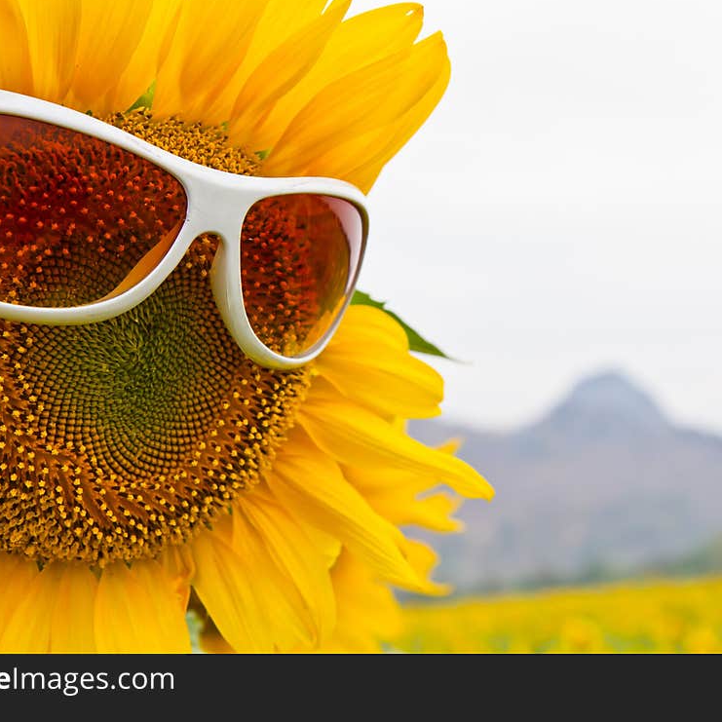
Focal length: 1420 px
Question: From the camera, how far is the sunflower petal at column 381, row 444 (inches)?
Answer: 13.8 inches.

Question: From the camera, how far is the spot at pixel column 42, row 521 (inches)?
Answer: 13.0 inches.

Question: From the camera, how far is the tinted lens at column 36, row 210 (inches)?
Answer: 12.3 inches.

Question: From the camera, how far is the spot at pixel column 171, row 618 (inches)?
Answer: 13.9 inches.

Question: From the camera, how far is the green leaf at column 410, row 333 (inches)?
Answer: 14.1 inches.

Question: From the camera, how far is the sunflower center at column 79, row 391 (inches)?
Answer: 13.0 inches.

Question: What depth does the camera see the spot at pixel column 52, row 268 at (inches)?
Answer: 12.5 inches.

